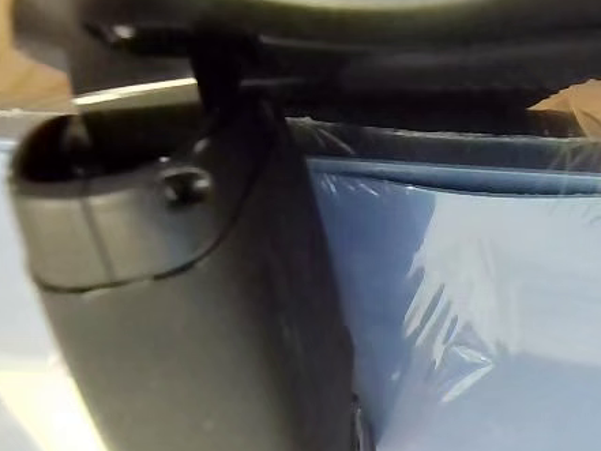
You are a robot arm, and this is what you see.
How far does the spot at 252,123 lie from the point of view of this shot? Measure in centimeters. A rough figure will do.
6
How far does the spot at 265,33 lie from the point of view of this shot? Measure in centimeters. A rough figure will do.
5
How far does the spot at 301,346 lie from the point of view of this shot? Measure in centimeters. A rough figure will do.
6
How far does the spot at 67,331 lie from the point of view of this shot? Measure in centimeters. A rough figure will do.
6
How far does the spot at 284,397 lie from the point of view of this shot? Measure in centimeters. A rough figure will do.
6
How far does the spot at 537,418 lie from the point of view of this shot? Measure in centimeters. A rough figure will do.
10
